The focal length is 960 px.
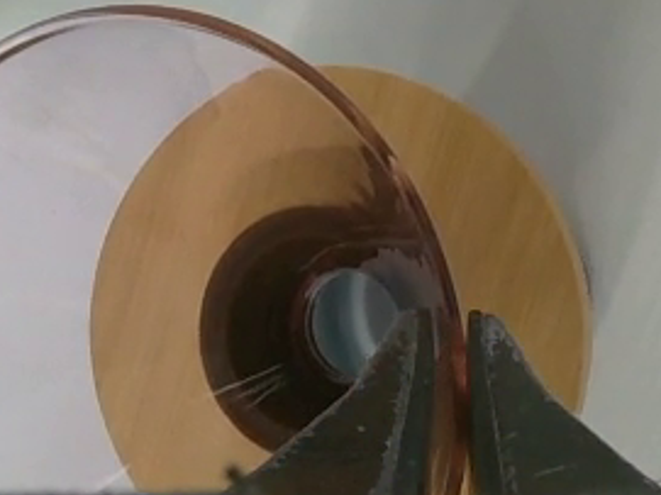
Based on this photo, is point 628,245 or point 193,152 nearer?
point 193,152

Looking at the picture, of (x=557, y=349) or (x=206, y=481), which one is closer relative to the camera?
(x=557, y=349)

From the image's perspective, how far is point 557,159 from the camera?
13.13 inches

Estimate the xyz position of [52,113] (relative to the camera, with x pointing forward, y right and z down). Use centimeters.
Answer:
(19.4, -5.4, -2.6)

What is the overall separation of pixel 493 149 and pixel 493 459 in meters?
0.12

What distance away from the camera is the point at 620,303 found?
324 millimetres

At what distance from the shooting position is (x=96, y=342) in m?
0.23

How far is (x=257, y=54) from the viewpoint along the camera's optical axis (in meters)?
0.19

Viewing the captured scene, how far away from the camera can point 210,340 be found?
0.759 feet

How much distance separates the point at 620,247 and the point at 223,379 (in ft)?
0.52

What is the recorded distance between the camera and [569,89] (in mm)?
332

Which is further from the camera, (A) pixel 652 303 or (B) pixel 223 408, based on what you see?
(A) pixel 652 303

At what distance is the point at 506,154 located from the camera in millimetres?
204

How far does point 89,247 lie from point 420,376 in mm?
123

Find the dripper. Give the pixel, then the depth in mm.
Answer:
[176,293], 228 mm

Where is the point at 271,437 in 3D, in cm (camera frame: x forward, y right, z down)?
(23.0, -1.3, 4.5)

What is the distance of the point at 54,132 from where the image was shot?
0.20 meters

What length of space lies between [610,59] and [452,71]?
0.192ft
